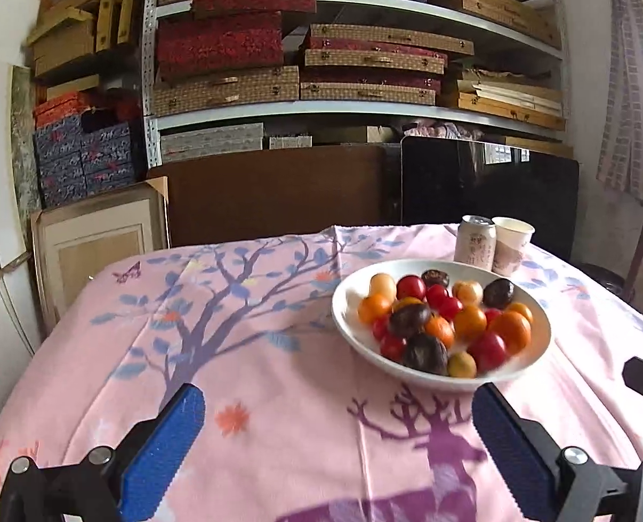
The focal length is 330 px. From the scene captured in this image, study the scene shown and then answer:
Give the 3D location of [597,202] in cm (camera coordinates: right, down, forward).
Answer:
(132.5, -33.2, 116.1)

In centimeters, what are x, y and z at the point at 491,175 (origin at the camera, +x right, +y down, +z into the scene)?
(67.8, -36.2, 117.0)

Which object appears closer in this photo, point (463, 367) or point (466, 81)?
point (463, 367)

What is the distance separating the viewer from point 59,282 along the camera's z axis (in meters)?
1.01

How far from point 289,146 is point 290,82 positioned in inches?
9.73

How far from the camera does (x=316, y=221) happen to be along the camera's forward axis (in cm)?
121.0

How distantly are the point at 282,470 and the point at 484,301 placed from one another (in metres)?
0.32

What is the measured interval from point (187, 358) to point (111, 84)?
1.73 metres

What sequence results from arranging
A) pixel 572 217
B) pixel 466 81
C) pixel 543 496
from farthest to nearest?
1. pixel 572 217
2. pixel 466 81
3. pixel 543 496

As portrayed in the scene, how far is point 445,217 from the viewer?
120.0 cm

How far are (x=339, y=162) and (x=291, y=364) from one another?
3.212 ft

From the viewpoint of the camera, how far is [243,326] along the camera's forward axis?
371 millimetres

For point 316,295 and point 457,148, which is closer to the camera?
point 316,295

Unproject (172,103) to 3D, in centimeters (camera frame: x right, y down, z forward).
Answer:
(-53.5, -57.9, 99.7)

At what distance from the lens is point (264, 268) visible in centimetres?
52.4

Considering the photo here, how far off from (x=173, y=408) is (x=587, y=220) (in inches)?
71.02

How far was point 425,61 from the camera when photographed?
1.05m

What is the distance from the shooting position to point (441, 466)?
196 mm

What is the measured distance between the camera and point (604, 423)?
0.19 m

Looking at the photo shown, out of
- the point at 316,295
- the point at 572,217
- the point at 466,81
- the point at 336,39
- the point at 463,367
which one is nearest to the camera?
the point at 463,367

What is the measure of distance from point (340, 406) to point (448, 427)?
94 mm

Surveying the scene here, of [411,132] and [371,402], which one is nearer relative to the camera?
[371,402]

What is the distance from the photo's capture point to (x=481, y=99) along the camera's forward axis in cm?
111.0
